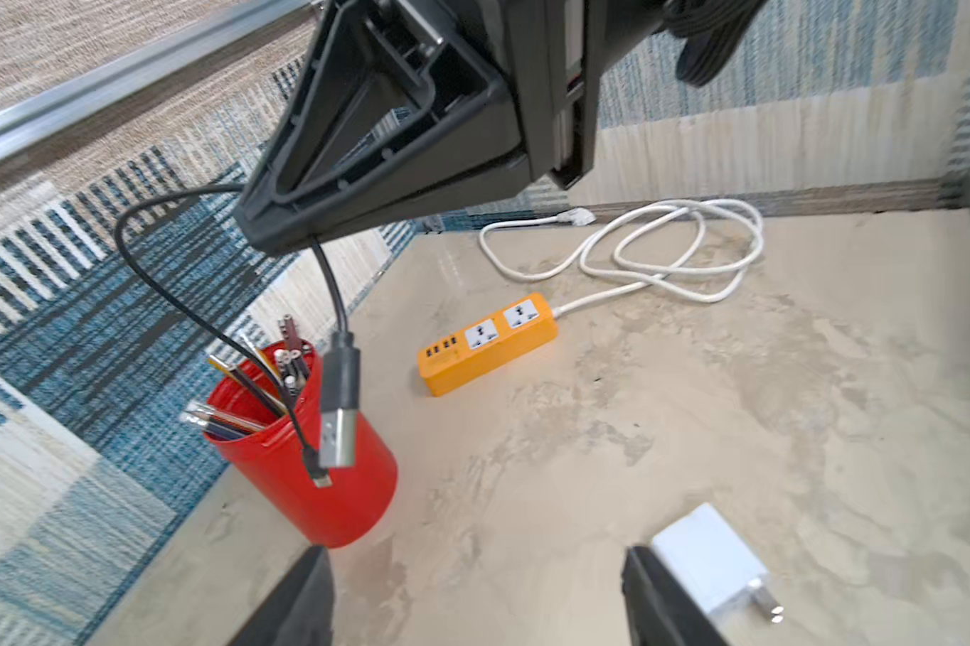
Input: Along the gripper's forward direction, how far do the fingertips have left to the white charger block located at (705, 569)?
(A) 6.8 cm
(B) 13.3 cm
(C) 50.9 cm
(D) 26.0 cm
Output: B
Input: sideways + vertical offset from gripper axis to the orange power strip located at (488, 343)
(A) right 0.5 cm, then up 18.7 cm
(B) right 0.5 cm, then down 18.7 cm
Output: B
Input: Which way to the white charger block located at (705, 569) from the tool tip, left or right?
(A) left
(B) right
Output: B
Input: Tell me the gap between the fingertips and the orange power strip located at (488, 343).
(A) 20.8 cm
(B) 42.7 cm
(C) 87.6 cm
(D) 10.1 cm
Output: B
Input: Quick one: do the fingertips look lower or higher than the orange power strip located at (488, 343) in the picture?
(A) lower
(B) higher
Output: A
